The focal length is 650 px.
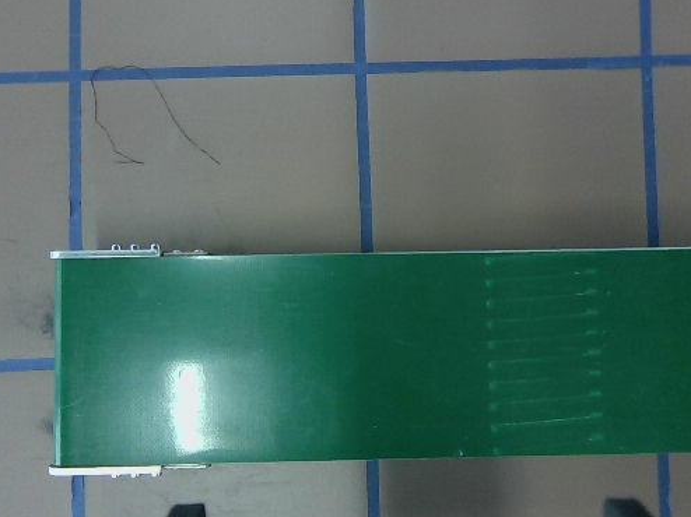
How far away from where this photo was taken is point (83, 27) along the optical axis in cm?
55.6

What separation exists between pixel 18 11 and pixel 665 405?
0.607 meters

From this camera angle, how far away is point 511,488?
1.725ft

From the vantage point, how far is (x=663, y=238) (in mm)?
543

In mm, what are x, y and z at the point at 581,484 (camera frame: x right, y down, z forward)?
(195, 187, 526)

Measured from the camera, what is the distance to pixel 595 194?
21.49 inches

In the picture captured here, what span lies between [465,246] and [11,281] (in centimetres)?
37.9

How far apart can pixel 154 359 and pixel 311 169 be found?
20.1 centimetres

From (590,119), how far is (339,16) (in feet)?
0.758

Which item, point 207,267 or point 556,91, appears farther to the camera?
point 556,91

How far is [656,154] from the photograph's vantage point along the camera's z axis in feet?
1.800

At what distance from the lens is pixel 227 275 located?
0.471m

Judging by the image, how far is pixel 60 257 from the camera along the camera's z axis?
0.469 metres

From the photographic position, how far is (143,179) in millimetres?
547

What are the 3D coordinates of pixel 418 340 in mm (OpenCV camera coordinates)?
(53, 60, 468)

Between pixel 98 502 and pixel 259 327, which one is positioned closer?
pixel 259 327

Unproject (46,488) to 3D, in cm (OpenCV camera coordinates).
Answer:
(-24.5, 18.9, 52.6)

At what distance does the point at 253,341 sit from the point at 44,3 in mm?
347

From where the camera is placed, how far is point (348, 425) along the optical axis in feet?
1.518

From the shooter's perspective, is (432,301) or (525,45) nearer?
(432,301)

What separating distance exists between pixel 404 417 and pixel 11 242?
0.354m
